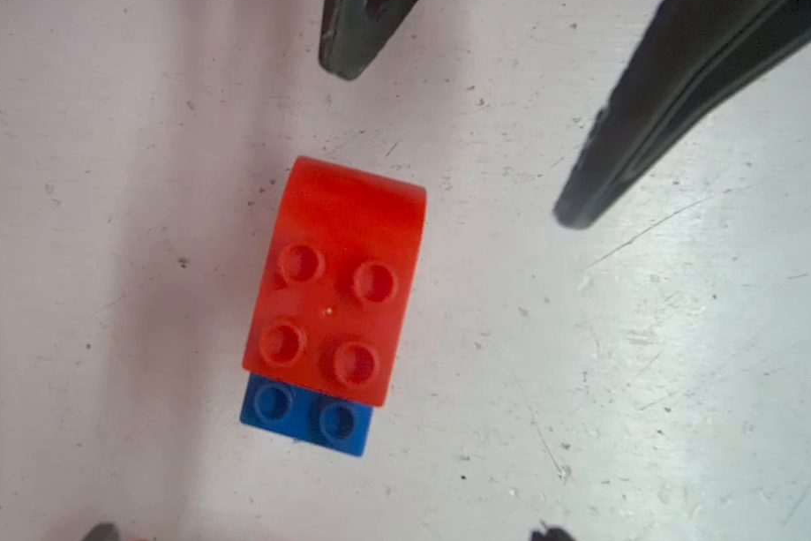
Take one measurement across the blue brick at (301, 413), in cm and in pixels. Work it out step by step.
True size: about 2.9 cm
Edge pixels: (244, 397), (367, 432)
Size in pixels = sqrt((367 - 244)^2 + (432 - 397)^2) = 128 px
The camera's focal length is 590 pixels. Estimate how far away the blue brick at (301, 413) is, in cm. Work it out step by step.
Distance = focal length * true size / size in pixels = 590 * 2.9 / 128 = 13.4 cm
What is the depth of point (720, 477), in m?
0.211
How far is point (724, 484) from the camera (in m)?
0.211
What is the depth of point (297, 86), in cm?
22.8
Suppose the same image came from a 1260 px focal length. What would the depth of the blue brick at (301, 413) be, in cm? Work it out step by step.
Distance = focal length * true size / size in pixels = 1260 * 2.9 / 128 = 28.5 cm
